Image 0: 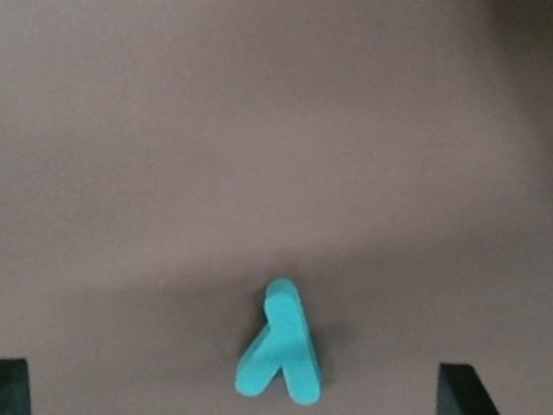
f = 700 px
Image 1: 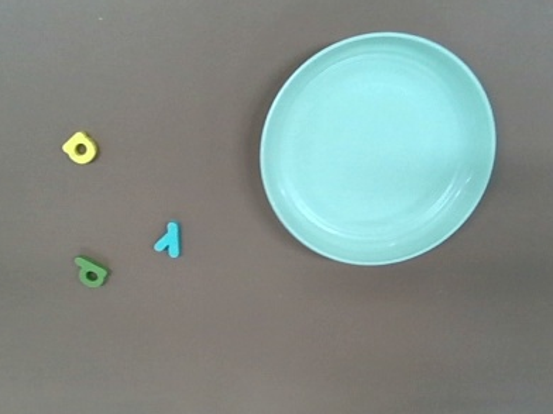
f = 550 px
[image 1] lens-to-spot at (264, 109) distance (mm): 482
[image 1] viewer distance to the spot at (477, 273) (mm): 528
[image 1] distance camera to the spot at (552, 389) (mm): 565
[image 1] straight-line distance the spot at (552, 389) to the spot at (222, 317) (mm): 355
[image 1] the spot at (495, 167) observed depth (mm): 498
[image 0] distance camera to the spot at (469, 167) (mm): 178
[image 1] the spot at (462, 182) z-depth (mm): 489
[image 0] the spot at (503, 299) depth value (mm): 193
